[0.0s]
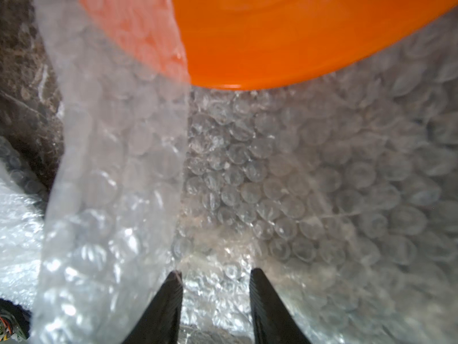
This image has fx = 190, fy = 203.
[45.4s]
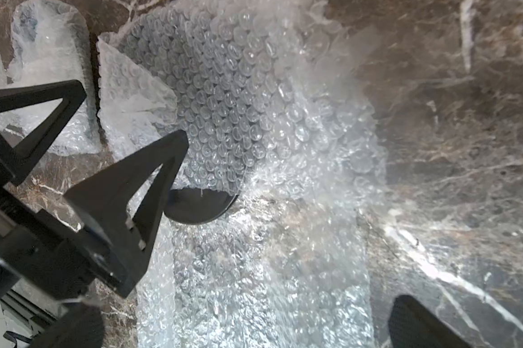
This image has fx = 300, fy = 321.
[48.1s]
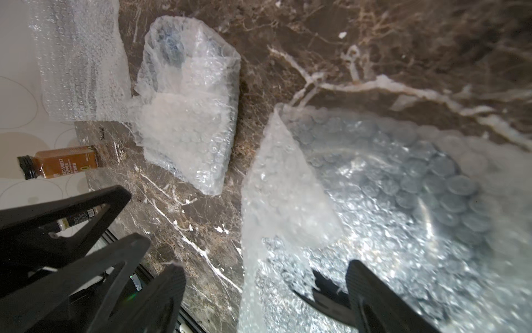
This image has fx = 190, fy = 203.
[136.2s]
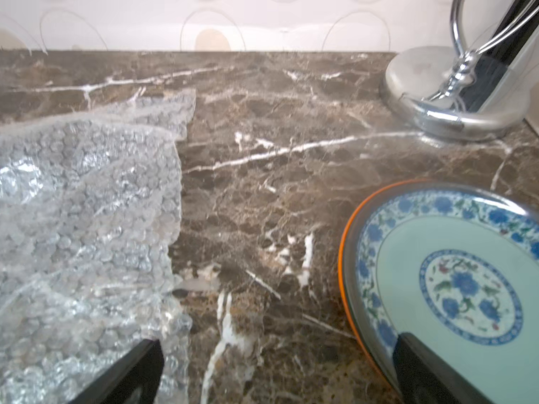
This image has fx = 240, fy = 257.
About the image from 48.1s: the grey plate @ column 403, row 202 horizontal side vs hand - right
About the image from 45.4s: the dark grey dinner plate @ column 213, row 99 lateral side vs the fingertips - left
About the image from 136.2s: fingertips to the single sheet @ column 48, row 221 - 214 mm
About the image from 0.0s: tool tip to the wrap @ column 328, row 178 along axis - 6 mm
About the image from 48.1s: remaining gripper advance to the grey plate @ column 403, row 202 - 26 mm
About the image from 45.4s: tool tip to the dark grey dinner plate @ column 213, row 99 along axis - 137 mm
